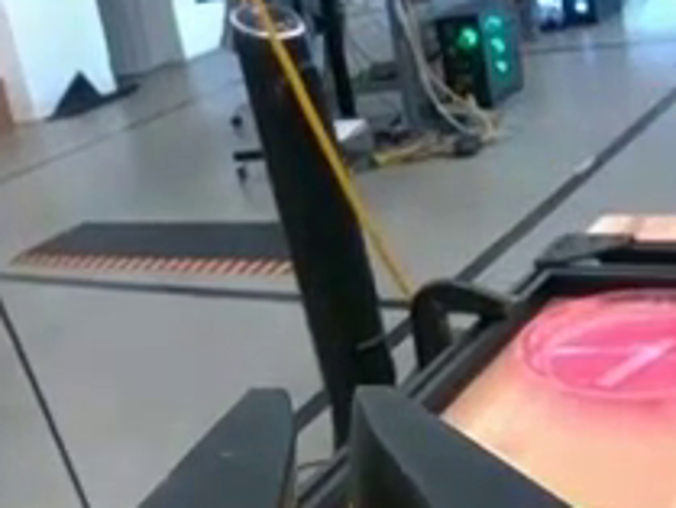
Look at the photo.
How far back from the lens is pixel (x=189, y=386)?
300.8 cm
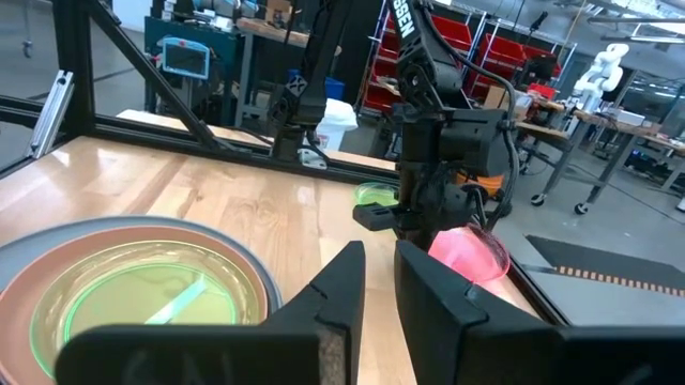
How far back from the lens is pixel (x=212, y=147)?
63.5 cm
